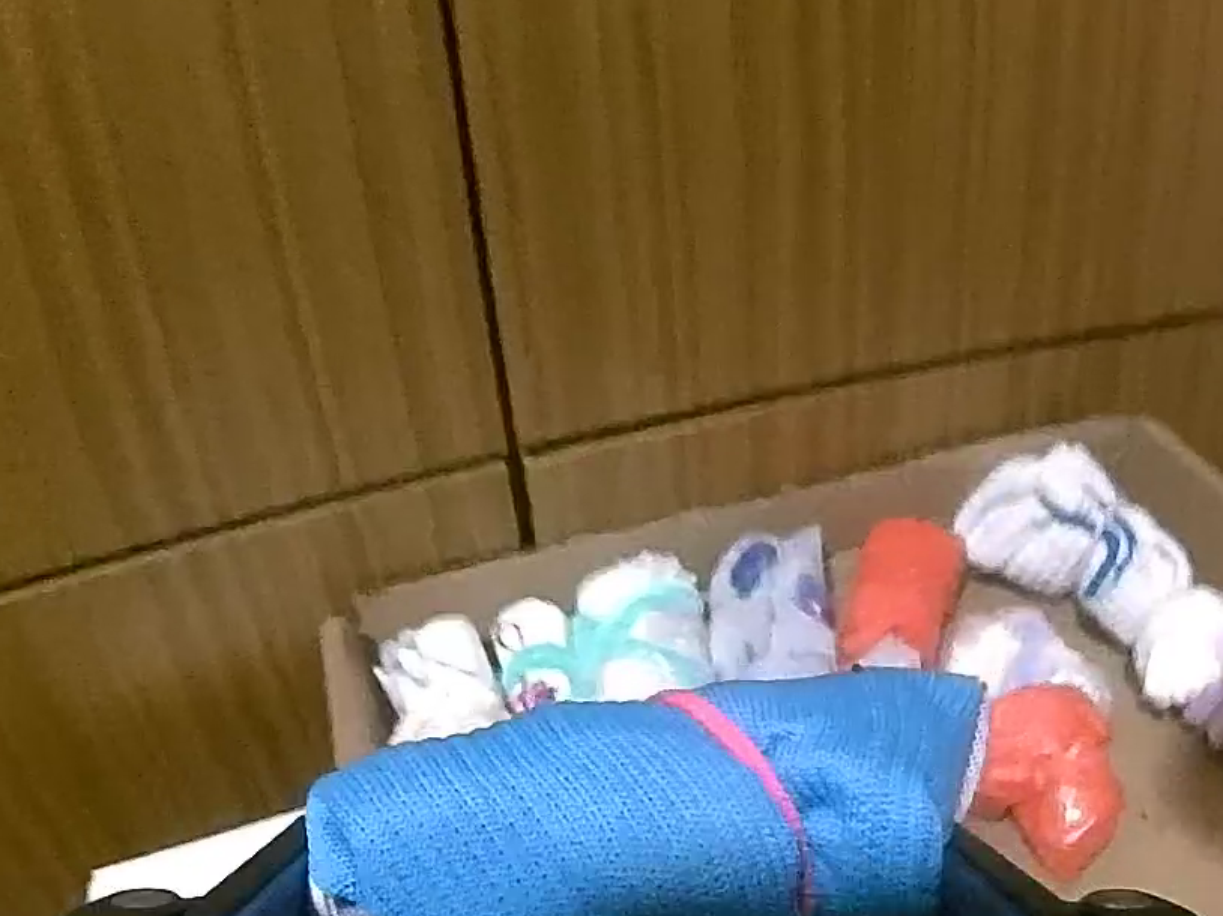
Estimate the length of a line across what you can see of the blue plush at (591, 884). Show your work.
True span ≈ 6.3 cm
Endpoints: (372, 912), (945, 841)
Span in pixels = √((945 − 372)² + (912 − 841)²) = 577 px
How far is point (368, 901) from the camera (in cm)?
11.4
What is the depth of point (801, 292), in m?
0.340
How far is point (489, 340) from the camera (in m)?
0.318
